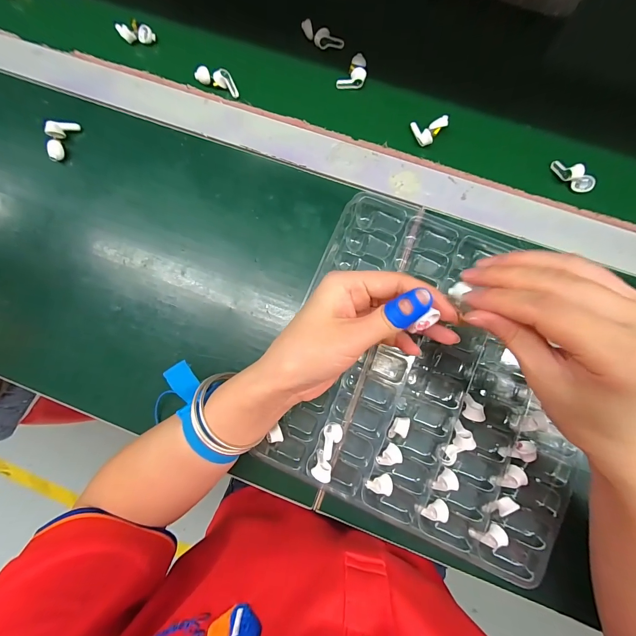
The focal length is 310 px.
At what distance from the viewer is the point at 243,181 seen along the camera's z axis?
31.6 cm

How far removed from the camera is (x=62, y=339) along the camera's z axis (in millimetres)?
315

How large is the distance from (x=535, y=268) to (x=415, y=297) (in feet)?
0.203

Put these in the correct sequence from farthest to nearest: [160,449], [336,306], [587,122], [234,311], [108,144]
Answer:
[587,122], [108,144], [234,311], [160,449], [336,306]

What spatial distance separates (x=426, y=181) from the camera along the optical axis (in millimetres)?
307

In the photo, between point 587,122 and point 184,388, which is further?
point 587,122

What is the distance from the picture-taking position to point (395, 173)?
1.015 ft

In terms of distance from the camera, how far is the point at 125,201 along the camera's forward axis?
1.039 ft

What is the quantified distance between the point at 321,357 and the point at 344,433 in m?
0.120

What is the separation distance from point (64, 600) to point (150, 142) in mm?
376

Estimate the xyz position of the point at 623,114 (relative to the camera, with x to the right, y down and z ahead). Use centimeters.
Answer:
(99.1, -66.2, 100.5)

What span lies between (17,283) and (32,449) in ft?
3.555

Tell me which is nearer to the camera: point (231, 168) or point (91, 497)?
point (91, 497)

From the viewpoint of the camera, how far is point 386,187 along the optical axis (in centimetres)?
30.9

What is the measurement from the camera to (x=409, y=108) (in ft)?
1.303

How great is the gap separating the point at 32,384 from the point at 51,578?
202 millimetres

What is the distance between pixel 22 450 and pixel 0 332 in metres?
1.040

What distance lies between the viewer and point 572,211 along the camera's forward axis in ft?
0.970

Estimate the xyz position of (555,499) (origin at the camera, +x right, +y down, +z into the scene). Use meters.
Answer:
(0.188, 0.144, 0.245)

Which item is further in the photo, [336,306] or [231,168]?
[231,168]

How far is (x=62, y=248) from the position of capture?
12.39 inches

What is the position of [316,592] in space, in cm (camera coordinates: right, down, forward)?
(-0.1, 16.8, 18.9)

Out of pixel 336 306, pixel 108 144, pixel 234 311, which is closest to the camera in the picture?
pixel 336 306
